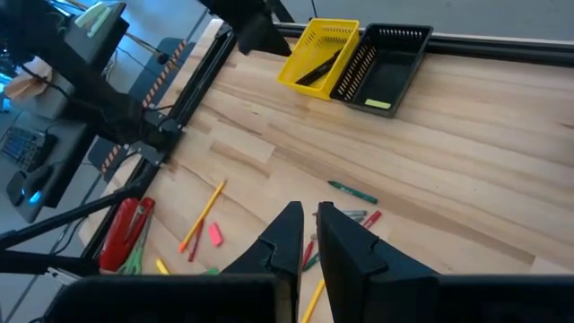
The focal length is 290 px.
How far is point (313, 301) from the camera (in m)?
0.427
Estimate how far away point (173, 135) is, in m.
0.743
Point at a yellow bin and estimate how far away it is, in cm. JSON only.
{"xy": [329, 35], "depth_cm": 58.9}
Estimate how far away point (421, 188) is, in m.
0.415
